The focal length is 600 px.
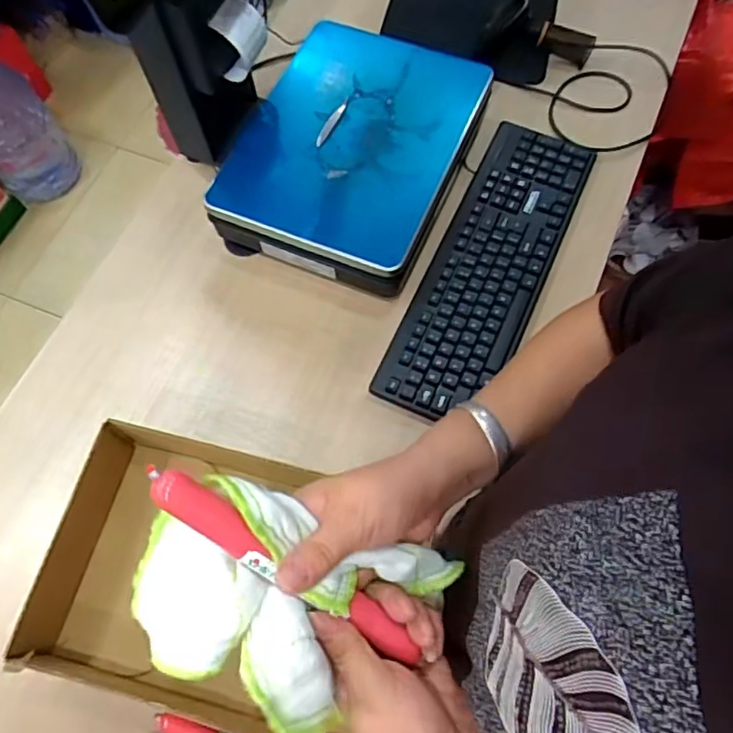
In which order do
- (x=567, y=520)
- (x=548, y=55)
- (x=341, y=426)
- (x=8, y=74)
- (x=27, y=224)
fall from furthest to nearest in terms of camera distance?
(x=27, y=224)
(x=8, y=74)
(x=548, y=55)
(x=341, y=426)
(x=567, y=520)

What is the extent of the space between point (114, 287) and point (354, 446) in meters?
0.35

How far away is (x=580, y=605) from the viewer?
0.27 m

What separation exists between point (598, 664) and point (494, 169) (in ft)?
2.25

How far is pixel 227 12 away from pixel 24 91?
1399 mm

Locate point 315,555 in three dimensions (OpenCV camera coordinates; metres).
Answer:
(-0.028, 0.104, 0.332)

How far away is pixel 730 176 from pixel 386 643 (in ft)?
4.51

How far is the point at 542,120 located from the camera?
2.990 ft

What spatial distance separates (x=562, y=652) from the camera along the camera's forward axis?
272mm

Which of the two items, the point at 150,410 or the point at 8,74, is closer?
the point at 150,410

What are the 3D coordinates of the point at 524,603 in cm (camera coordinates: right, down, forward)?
(8.0, 12.0, 30.5)

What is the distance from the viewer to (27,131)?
1754 mm

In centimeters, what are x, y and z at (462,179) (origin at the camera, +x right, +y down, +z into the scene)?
(13.3, -25.7, 82.8)

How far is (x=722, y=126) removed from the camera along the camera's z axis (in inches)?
49.13

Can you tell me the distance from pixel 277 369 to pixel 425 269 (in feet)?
0.72

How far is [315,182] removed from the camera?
72.6cm

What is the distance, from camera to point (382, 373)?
703 millimetres

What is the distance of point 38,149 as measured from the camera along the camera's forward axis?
1.82 metres

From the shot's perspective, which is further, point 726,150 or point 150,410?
point 726,150

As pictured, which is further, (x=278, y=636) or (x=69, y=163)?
(x=69, y=163)

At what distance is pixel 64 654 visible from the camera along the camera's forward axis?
0.59 meters

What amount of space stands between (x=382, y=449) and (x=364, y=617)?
1.048 feet

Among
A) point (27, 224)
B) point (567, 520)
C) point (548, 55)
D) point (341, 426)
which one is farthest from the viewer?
point (27, 224)
